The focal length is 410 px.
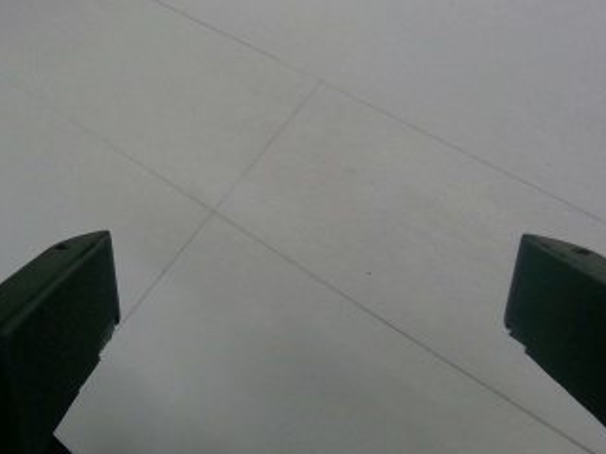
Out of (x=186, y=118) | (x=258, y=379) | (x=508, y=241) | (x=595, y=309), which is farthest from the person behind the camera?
(x=186, y=118)

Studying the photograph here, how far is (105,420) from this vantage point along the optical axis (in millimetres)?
153

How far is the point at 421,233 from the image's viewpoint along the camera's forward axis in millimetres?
187

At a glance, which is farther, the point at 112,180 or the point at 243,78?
the point at 243,78

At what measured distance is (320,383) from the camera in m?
0.162

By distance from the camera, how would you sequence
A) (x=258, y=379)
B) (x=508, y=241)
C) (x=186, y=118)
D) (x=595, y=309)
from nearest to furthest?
(x=595, y=309)
(x=258, y=379)
(x=508, y=241)
(x=186, y=118)

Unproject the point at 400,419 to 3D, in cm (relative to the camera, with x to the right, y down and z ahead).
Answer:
(3.6, 7.3, 15.8)

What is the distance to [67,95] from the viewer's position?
21.2 cm

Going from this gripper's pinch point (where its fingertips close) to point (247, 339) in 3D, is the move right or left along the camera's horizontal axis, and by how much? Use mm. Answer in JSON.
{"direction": "left", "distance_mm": 23}

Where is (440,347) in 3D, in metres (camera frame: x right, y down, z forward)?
(0.054, 0.048, 0.169)

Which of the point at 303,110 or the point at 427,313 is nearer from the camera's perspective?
the point at 427,313

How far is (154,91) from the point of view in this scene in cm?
21.5

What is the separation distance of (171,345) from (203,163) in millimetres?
86

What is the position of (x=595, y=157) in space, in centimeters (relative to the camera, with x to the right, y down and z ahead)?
(13.8, -3.3, 20.5)

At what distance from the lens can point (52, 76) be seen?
21.7cm

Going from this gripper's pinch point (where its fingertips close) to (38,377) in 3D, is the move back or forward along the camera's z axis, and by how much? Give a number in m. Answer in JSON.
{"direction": "back", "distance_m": 0.052}

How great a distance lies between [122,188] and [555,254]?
175 mm

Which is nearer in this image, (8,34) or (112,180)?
(112,180)

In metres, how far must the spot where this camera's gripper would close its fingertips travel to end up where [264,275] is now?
0.069

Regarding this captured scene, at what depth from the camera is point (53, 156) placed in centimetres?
19.8

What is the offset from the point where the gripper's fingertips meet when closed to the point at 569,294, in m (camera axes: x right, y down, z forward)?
(0.051, 0.007, -0.029)

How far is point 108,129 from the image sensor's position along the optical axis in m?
0.205

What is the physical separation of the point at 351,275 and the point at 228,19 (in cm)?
16.6

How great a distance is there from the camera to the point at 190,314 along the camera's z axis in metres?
0.170

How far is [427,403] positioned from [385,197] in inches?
3.48

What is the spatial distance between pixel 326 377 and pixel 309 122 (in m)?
0.122

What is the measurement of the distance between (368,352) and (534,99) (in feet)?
0.513
